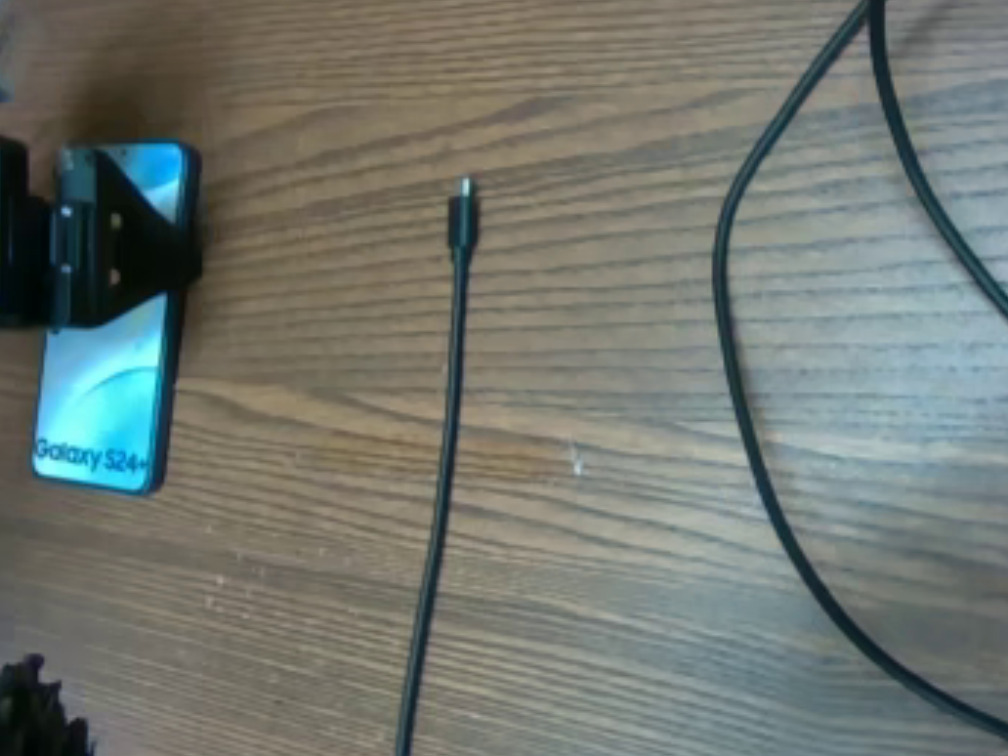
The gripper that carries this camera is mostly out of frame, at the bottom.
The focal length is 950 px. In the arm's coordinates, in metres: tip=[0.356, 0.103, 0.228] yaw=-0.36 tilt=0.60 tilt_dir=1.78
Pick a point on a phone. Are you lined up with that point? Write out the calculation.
Phone: at (112, 364)
Where the gripper would land if lowered straight down: (816, 539)
Offset right in the image ≈ -0.303 m
Offset up in the image ≈ 0.065 m
Image right, in the arm's axes = (cos(yaw), sin(yaw)) = (cos(-0.36), sin(-0.36)) = (0.936, -0.352)
Image up, in the arm's axes = (-sin(yaw), cos(yaw)) = (0.352, 0.936)
Move = offset right × image right + offset up × image up = -0.303 × (0.936, -0.352) + 0.065 × (0.352, 0.936) = (-0.261, 0.167) m
Target = tip + move = (0.356, 0.103) + (-0.261, 0.167) = (0.095, 0.270) m
Length of the move = √((-0.261)² + 0.167²) = 0.310 m
Lined up (within 0.02 m)? 0.310 ≥ 0.02, so no
